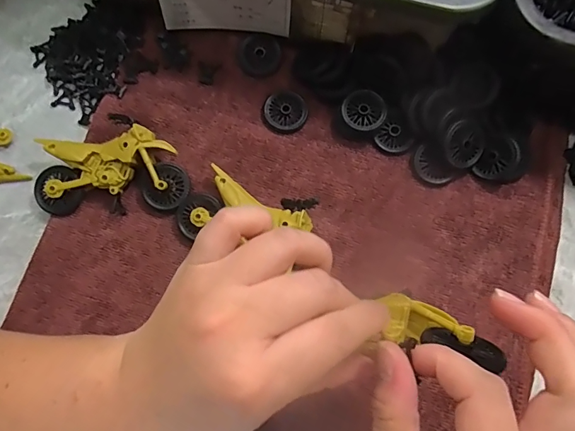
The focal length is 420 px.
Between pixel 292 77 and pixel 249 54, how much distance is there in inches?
1.63

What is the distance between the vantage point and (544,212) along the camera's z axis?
337 mm

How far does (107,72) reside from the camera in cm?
36.7

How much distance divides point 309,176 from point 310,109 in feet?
0.195

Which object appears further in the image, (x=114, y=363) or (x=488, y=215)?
(x=488, y=215)

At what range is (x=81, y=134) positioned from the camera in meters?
0.353

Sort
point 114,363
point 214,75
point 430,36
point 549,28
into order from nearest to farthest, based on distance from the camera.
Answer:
1. point 114,363
2. point 549,28
3. point 430,36
4. point 214,75

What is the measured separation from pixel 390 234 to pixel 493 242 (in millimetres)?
81

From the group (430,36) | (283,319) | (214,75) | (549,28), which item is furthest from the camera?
(214,75)

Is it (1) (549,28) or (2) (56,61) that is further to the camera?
(2) (56,61)

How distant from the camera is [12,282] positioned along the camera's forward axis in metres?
0.326

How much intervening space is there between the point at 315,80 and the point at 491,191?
17.0 cm

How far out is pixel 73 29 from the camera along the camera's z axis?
1.227ft

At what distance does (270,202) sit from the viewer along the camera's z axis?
34.1 cm

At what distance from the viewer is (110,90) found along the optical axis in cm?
36.0

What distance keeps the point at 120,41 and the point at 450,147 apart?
292mm

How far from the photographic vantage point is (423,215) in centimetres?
33.6

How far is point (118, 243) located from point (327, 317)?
0.222 m

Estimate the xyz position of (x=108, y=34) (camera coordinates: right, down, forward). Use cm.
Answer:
(-15.6, -15.9, 36.7)

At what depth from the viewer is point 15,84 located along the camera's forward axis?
37.2 centimetres

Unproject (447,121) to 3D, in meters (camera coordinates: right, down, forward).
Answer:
(0.125, -0.073, 0.327)

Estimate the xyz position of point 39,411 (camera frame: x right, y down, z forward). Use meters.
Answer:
(-0.112, 0.089, 0.190)

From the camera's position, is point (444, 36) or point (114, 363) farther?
point (444, 36)
